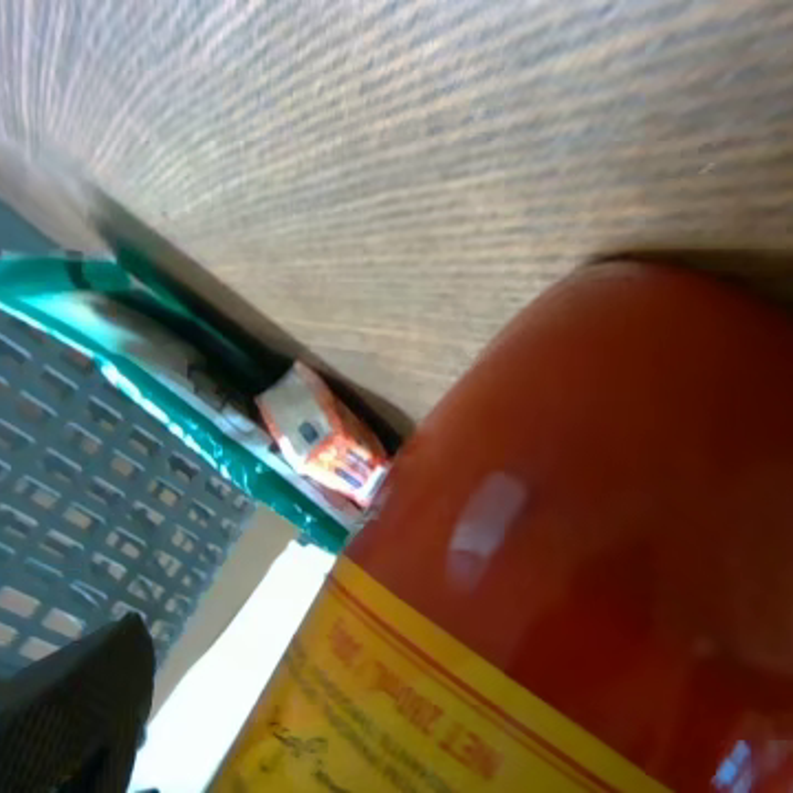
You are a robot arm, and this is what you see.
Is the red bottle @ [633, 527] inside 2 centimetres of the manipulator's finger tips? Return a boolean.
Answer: False
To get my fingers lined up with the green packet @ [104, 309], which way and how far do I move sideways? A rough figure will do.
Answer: Left 16 centimetres
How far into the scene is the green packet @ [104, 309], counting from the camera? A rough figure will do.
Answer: 29 centimetres
